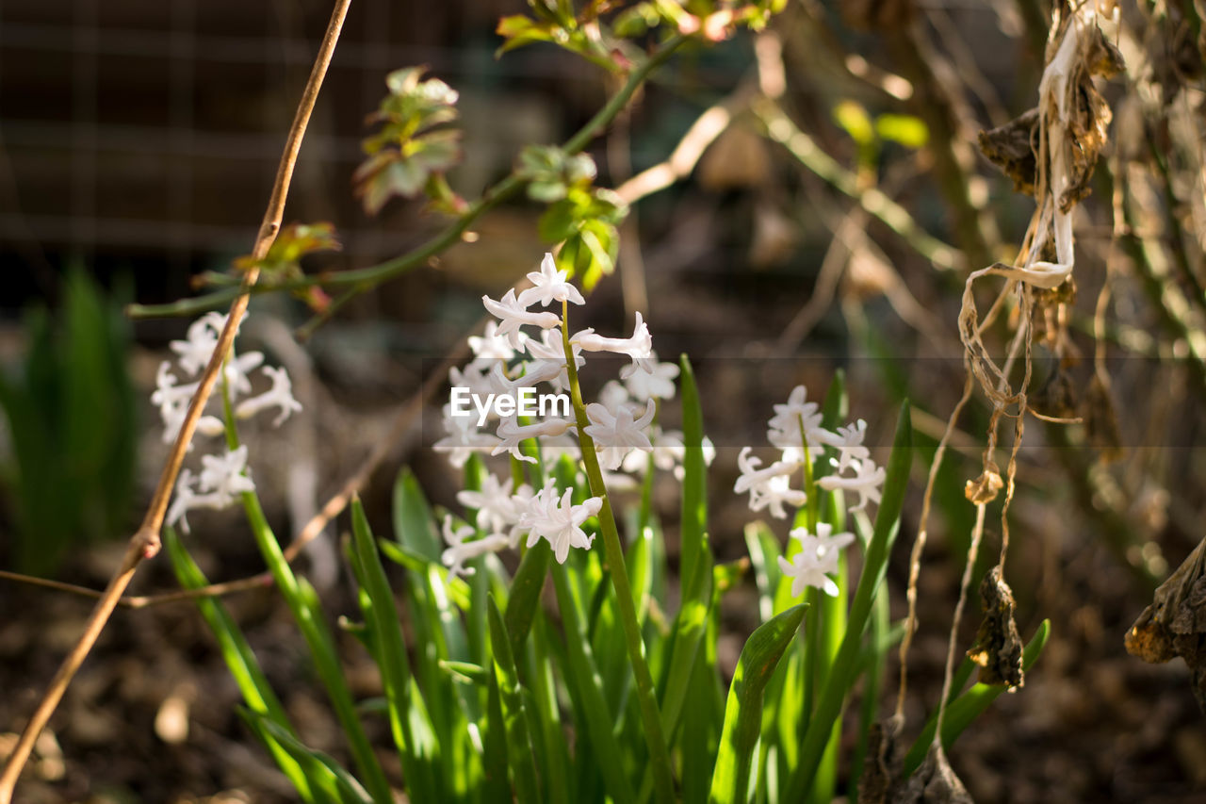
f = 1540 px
Seen from the camera, the thin dry stick at x=920, y=545 lies at a depth of 54.5 cm.
In the depth comparison of the sunlit green stem at x=812, y=592 and the white flower cluster at x=555, y=434, the closer one is the white flower cluster.
Weighing the grass-like green leaf at x=859, y=615 against the surface at x=635, y=424 for camera distance, the nearer is the surface at x=635, y=424.
As the crow flies, the sunlit green stem at x=812, y=592 to the grass-like green leaf at x=859, y=615 is 3.7 cm.
The depth gap between the surface at x=1170, y=635 and the farther surface at x=606, y=645 is 11.5 cm.
The depth of the surface at x=422, y=180 minus the depth of the dry curled leaf at x=1081, y=125 comes out to 12.3 cm.
